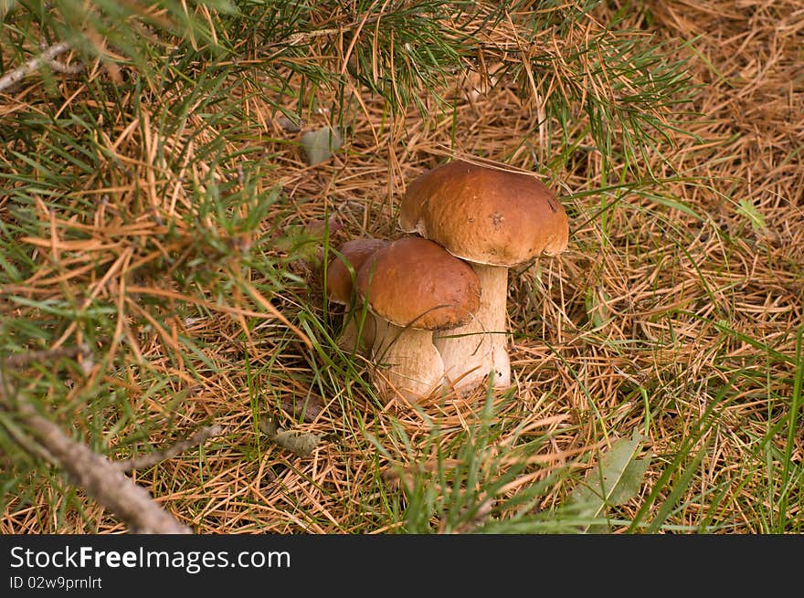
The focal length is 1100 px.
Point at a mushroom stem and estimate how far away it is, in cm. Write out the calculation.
Location: (480, 336)
Opposite edges: (465, 391), (498, 266)
Size in the image = sqrt((498 - 465)^2 + (391 - 266)^2) = 129 px
Physical size: about 8.6 cm
Distance = focal length * physical size / size in the image = 1100 * 8.6 / 129 = 73.3 cm
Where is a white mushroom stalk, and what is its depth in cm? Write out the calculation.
Location: (406, 361)
Opposite edges: (376, 319), (428, 395)
Size in the image = sqrt((428 - 376)^2 + (395 - 319)^2) = 92 px
Physical size: about 6.0 cm
Distance = focal length * physical size / size in the image = 1100 * 6.0 / 92 = 71.7 cm
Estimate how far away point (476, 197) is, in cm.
66.8
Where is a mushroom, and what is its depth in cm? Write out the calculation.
Location: (491, 248)
Opposite edges: (481, 382), (483, 166)
Size in the image = sqrt((483 - 481)^2 + (382 - 166)^2) = 216 px
Physical size: about 13.4 cm
Distance = focal length * physical size / size in the image = 1100 * 13.4 / 216 = 68.2 cm
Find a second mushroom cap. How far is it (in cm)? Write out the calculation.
Location: (418, 285)
Opposite edges: (359, 270), (479, 300)
Size in the image = sqrt((479 - 359)^2 + (300 - 270)^2) = 124 px
Physical size: about 7.5 cm
Distance = focal length * physical size / size in the image = 1100 * 7.5 / 124 = 66.5 cm
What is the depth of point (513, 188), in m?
0.677
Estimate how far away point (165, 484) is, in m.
0.640
